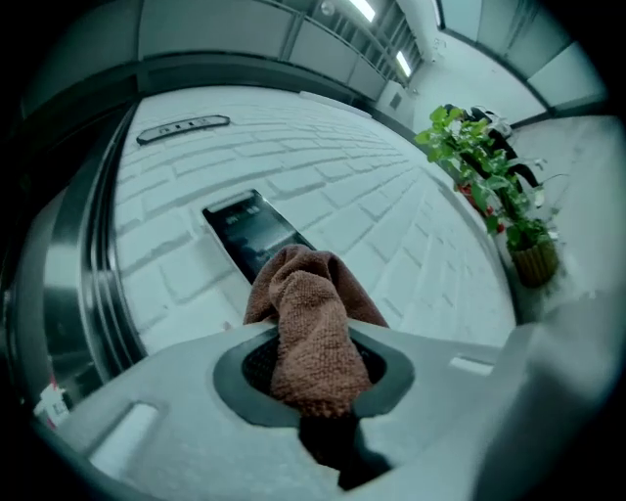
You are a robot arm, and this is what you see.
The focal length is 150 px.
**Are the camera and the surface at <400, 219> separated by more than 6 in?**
yes

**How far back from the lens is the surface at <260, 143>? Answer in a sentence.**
Measured from the camera, the surface at <260, 143> is 29.1 cm away.

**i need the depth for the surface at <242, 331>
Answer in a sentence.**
The distance between the lens and the surface at <242, 331> is 7.8 cm.

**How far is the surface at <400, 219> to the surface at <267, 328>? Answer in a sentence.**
The segment joining the surface at <400, 219> and the surface at <267, 328> has a length of 34.5 cm.

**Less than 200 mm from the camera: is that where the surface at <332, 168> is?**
no

